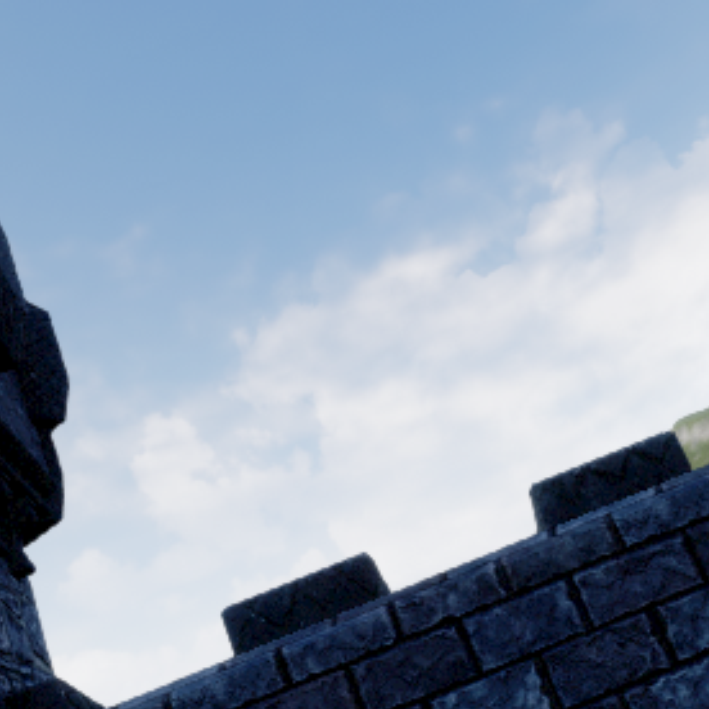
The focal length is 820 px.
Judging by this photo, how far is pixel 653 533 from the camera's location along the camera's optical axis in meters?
2.46

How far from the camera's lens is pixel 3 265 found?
9.66m

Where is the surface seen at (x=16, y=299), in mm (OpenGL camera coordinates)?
(-3735, 532, -9925)

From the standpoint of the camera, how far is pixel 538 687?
92.8 inches

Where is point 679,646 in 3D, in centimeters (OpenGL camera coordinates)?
(100, -89, -232)

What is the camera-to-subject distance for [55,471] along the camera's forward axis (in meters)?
11.3

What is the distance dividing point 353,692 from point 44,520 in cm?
928

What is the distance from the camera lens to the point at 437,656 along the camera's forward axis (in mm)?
2445

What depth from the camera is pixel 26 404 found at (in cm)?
1131

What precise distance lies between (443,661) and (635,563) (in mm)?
677

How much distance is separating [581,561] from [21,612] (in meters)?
8.58

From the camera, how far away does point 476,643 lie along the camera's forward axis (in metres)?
2.44

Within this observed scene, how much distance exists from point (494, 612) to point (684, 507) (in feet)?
2.27

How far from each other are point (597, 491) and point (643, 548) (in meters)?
4.51

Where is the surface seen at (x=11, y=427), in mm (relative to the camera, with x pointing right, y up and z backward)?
(-3849, -917, -9855)

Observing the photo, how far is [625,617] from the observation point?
238 cm

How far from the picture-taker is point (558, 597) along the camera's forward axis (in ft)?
8.01

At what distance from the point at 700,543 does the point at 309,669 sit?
129 cm
